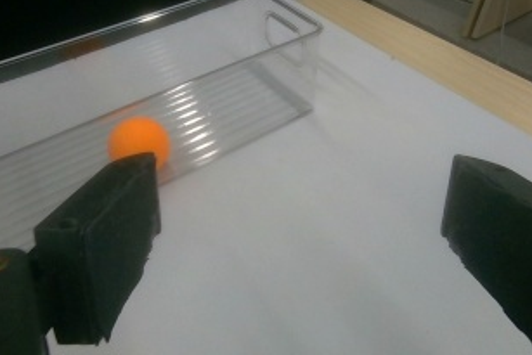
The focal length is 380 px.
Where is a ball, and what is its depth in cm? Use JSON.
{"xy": [141, 142], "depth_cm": 23.1}
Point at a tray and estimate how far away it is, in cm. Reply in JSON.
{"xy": [246, 35], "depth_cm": 34.2}
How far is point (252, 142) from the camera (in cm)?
28.7
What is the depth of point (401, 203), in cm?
24.4
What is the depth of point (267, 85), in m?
0.26
